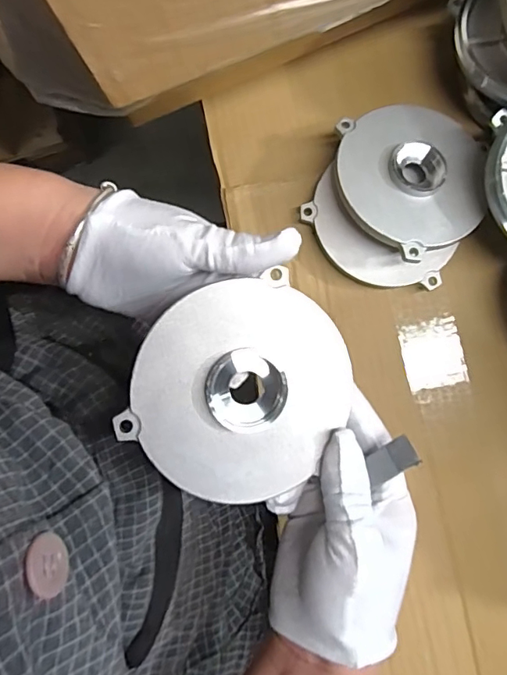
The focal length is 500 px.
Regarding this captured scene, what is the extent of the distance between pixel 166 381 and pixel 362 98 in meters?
0.286

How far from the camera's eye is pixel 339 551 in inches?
9.89

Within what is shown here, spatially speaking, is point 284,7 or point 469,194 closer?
point 284,7

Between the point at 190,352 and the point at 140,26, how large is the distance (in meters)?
0.173

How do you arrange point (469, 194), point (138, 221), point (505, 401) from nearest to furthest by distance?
1. point (138, 221)
2. point (469, 194)
3. point (505, 401)

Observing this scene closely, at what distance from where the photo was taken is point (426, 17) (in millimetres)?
381

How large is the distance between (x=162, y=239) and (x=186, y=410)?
0.284 feet

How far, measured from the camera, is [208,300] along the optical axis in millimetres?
262

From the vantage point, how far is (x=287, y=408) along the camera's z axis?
0.271m

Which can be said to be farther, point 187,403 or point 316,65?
point 316,65

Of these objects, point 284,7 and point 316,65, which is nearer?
point 284,7

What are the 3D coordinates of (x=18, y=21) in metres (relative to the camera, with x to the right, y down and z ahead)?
(-0.118, -0.159, 0.244)

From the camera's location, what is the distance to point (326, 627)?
253mm

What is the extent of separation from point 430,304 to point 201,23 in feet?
0.836

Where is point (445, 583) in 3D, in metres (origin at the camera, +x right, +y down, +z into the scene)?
(0.139, 0.172, 0.372)

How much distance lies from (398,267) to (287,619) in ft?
0.742

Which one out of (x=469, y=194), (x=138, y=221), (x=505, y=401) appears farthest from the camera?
(x=505, y=401)

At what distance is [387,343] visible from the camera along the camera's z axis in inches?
14.65

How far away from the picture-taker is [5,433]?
228 millimetres

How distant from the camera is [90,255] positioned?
0.863 ft

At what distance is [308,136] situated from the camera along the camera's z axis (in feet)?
1.265

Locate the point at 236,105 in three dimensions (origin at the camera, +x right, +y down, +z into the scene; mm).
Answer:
(-14, -191, 390)

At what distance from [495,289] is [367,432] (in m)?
0.183
